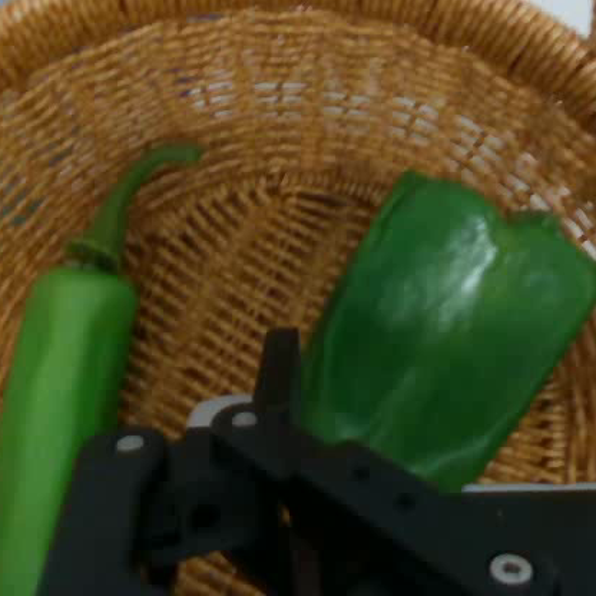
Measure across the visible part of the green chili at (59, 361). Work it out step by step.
Real size ≈ 3.1 cm
Edge pixels: (16, 348), (122, 382)
Apparent size = sqrt((122 - 16)^2 + (382 - 348)^2) = 111 px
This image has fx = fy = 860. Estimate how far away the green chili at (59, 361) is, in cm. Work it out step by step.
Depth = focal length * real size / apparent size = 860 * 3.1 / 111 = 24.0 cm
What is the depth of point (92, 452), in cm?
12.7
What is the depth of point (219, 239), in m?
0.273
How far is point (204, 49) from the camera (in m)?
0.246
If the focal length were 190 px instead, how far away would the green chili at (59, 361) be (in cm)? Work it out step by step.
Depth = focal length * real size / apparent size = 190 * 3.1 / 111 = 5.3 cm
